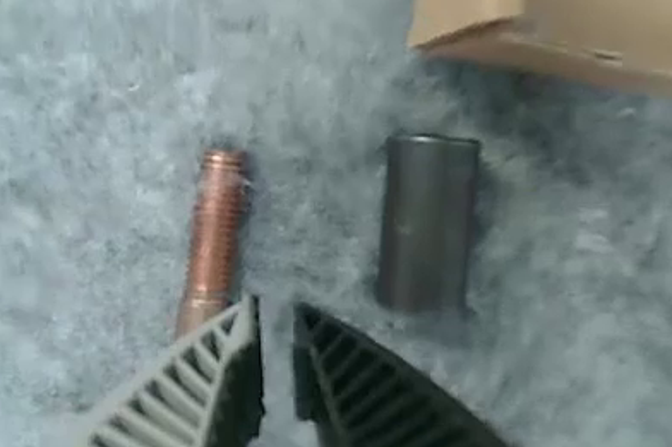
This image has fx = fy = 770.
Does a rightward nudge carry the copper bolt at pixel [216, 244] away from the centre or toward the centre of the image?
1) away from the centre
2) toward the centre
2)
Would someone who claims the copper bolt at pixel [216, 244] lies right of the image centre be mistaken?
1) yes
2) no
1)
